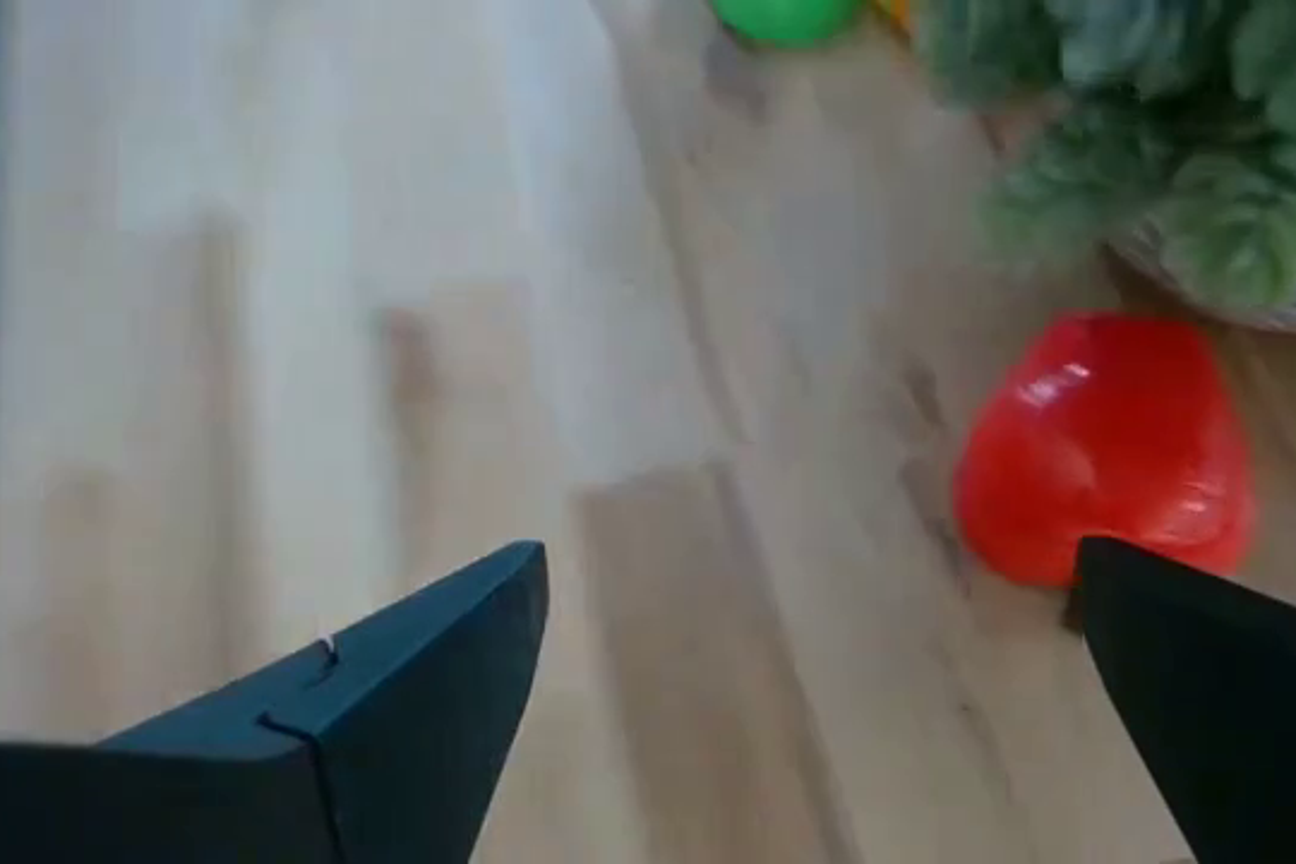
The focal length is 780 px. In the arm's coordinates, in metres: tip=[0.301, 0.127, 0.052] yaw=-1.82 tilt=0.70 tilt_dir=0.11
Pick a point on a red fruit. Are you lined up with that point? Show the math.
Red fruit: pixel (1102, 445)
Where the gripper would land if lowered straight down: (882, 594)
Error right in the image: about 0.043 m
Error up in the image: about 0.024 m
Image right, in the arm's axes = (cos(yaw), sin(yaw)) = (cos(-1.82), sin(-1.82)) = (-0.247, -0.969)
Image up, in the arm's axes = (-sin(yaw), cos(yaw)) = (0.969, -0.247)
Move = error right * image right + error up * image up = 0.043 * (-0.247, -0.969) + 0.024 * (0.969, -0.247) = (0.013, -0.048) m
New position = tip + move = (0.301, 0.127) + (0.013, -0.048) = (0.314, 0.079) m
Distance to move = sqrt(0.013^2 + (-0.048)^2) = 0.050 m
Lined up (within 0.02 m)? 0.050 >= 0.02, so no
